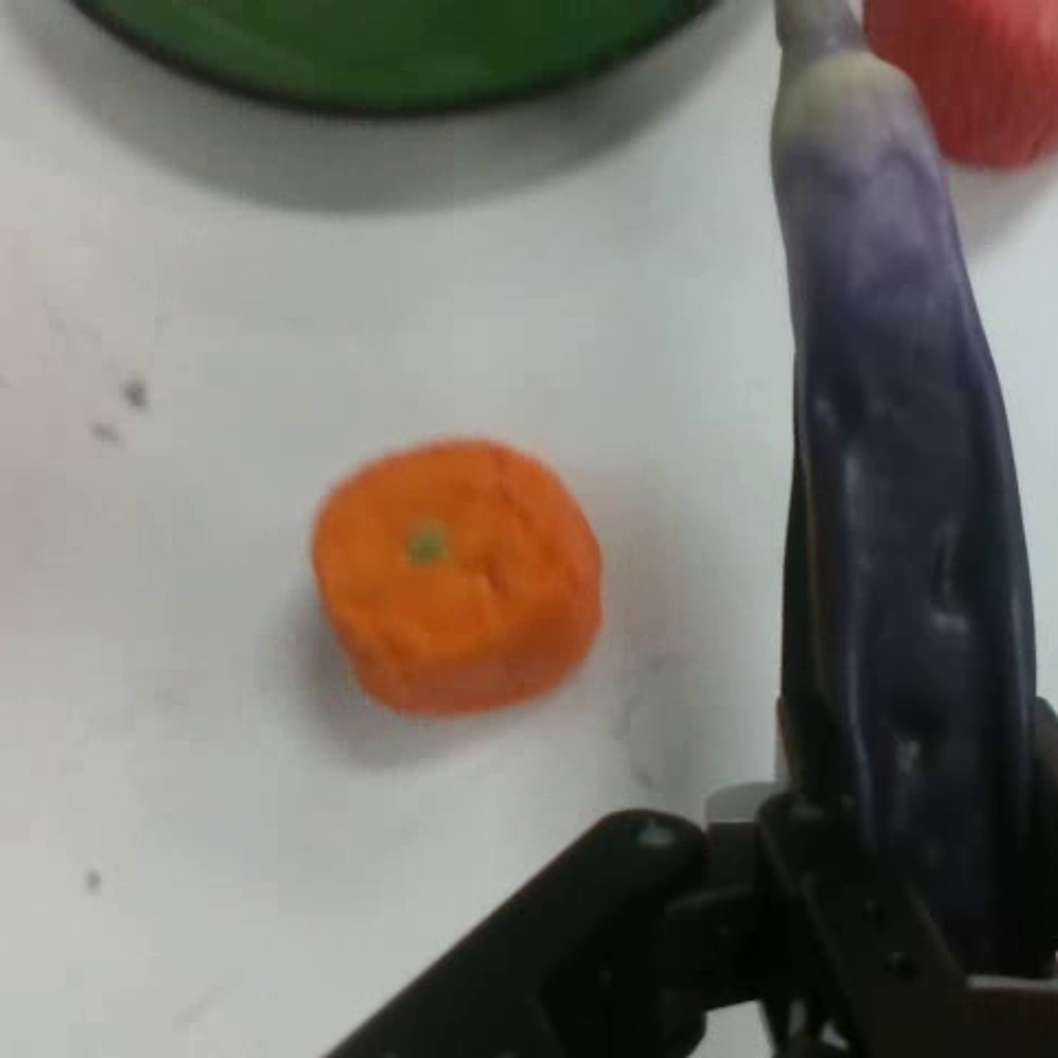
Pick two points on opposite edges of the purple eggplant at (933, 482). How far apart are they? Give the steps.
Physical span ≈ 2.7 cm
Endpoints: (795, 491), (1015, 478)
Apparent span = √((1015 - 795)² + (491 - 478)²) = 220 px
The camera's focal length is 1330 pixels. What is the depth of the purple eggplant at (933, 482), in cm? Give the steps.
Depth = focal length · physical span / apparent span = 1330 · 2.7 / 220 = 16.3 cm
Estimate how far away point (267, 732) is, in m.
0.308
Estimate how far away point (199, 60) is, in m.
0.300
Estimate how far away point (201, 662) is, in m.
0.310
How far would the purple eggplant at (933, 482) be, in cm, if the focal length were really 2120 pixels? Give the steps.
Depth = focal length · physical span / apparent span = 2120 · 2.7 / 220 = 26.0 cm
